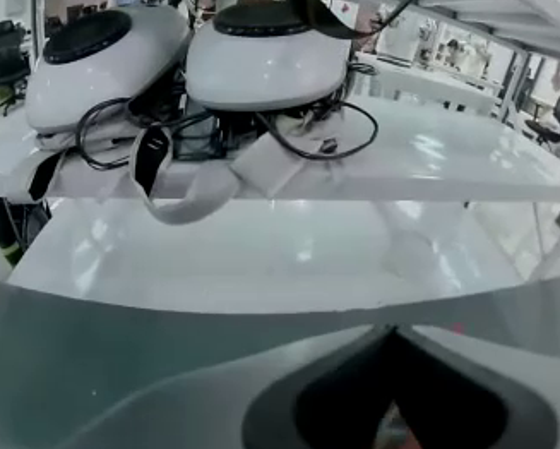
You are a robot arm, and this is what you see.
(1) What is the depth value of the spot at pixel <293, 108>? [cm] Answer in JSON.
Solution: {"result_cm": 40.1}
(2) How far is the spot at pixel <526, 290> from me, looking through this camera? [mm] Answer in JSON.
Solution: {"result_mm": 550}
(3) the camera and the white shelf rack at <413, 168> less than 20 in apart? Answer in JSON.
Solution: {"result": true}
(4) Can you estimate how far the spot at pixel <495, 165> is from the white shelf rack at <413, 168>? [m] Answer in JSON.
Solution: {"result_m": 0.249}
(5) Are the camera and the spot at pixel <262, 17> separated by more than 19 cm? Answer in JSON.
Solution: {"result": true}
